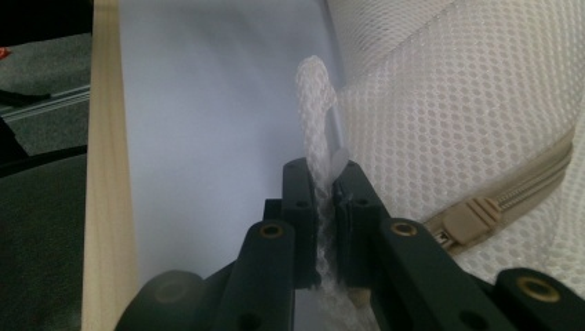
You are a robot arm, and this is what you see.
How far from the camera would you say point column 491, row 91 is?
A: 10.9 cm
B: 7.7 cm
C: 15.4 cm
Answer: A
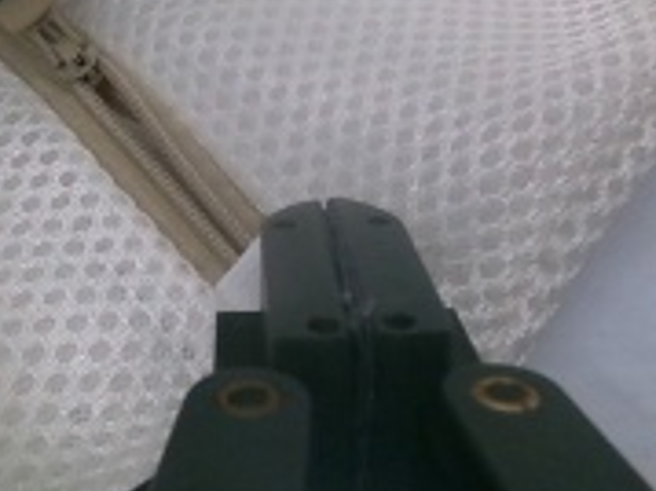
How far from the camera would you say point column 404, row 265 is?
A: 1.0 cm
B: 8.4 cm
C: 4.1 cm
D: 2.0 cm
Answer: B
